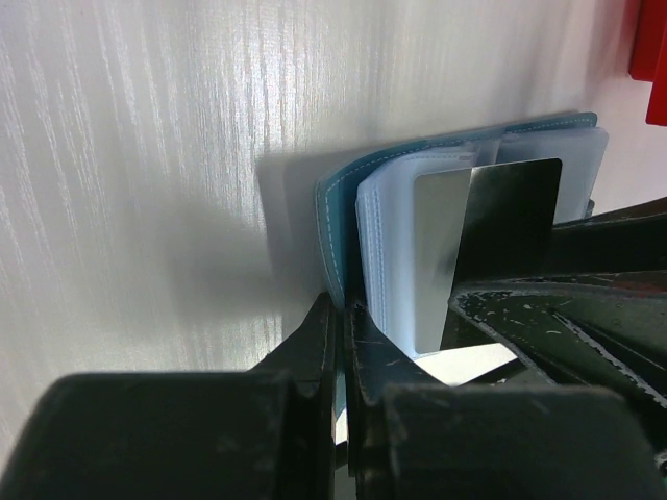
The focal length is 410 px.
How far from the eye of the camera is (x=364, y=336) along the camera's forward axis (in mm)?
100

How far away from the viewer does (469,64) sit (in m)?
0.14

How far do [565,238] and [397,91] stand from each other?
8.8cm

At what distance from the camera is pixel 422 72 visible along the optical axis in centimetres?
13.2

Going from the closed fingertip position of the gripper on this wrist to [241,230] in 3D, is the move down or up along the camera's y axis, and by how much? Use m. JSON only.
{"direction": "up", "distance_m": 0.025}

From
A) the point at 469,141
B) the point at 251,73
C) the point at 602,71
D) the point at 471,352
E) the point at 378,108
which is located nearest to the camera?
the point at 251,73

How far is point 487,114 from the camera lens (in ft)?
0.51

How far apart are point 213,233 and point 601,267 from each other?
14.3 centimetres

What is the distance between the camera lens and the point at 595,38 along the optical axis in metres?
0.17

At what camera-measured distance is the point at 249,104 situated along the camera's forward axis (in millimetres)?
107

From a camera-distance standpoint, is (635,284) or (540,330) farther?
(540,330)

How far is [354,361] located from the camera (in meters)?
0.08

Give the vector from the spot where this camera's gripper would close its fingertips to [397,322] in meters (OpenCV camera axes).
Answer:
(0.021, 0.007, 0.001)

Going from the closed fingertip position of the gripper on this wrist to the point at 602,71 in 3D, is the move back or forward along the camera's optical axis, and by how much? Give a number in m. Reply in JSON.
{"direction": "forward", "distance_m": 0.033}

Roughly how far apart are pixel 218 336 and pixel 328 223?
0.05 metres

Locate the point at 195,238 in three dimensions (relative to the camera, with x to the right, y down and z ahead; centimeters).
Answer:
(-4.0, -0.4, 11.4)

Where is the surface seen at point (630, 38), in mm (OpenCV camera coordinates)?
(132, -97, 183)

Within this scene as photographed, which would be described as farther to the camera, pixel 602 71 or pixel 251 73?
pixel 602 71

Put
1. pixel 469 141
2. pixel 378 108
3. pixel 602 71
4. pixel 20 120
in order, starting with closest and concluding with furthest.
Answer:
pixel 20 120 < pixel 378 108 < pixel 469 141 < pixel 602 71

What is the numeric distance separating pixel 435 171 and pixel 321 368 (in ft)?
0.27

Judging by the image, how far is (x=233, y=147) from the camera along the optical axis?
11.0cm

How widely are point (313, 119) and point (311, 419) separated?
0.302 ft

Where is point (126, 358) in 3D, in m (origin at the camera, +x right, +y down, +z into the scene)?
(-0.062, 0.032, 0.118)

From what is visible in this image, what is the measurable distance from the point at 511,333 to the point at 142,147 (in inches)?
5.23

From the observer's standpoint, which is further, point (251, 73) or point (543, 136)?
point (543, 136)

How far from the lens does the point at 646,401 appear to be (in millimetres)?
123

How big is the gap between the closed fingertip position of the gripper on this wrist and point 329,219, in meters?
0.04
